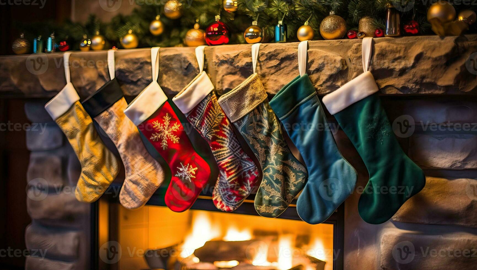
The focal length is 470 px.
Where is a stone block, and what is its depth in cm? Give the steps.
Location: (56, 207)
Edge pixels: (26, 201), (88, 213)
Span in pixels = √((88 − 26)² + (213 − 201)²) = 63 px
True span ≈ 21.3 cm
Distance from the camera = focal length × true span ÷ span in pixels = 470 × 21.3 ÷ 63 = 158.9 cm
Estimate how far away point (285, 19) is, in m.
1.35
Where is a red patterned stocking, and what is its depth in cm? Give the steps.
Location: (169, 145)
Edge pixels: (152, 48), (194, 201)
Span in pixels = √((194 − 152)² + (201 − 48)²) = 159 px
True span ≈ 46.8 cm
Distance from the camera = focal length × true span ÷ span in pixels = 470 × 46.8 ÷ 159 = 138.3 cm
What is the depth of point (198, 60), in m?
1.34
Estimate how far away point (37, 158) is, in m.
1.62
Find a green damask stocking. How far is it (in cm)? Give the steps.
Location: (265, 146)
Edge pixels: (243, 83), (287, 206)
Span in pixels = √((287 − 243)² + (206 − 83)²) = 131 px
True span ≈ 35.9 cm
Distance from the camera = focal length × true span ÷ span in pixels = 470 × 35.9 ÷ 131 = 128.8 cm
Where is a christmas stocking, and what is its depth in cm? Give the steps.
Location: (374, 145)
Edge pixels: (363, 40), (394, 212)
Span in pixels = √((394 − 363)² + (212 − 40)²) = 175 px
True span ≈ 44.9 cm
Distance from the camera = focal length × true span ÷ span in pixels = 470 × 44.9 ÷ 175 = 120.6 cm
